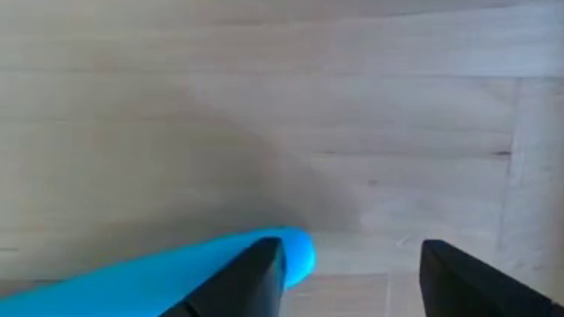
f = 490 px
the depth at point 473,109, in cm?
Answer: The distance between the lens and point 473,109 is 10.3 centimeters.
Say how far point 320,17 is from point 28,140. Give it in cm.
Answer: A straight line from point 320,17 to point 28,140 would be 6.3 centimeters long.
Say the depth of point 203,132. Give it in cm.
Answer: The distance between the lens and point 203,132 is 10.2 centimeters.
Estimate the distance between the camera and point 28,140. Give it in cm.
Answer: By my estimate, point 28,140 is 10.1 centimeters from the camera.
